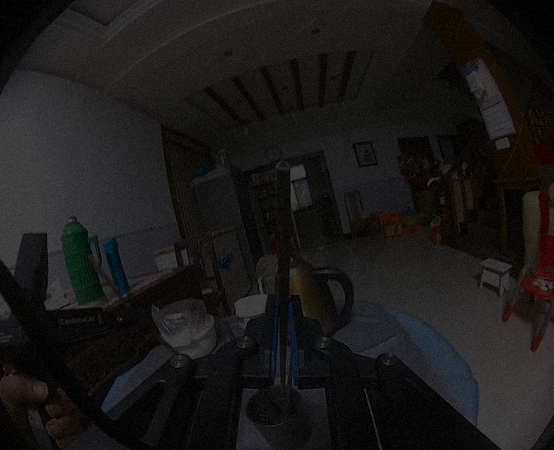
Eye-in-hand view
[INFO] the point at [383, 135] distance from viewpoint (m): 4.0
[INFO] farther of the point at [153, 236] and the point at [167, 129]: point at [167, 129]
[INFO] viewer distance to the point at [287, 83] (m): 2.5
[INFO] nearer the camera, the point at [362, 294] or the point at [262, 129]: point at [362, 294]
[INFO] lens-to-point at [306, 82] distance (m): 2.6
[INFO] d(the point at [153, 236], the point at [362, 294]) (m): 2.2
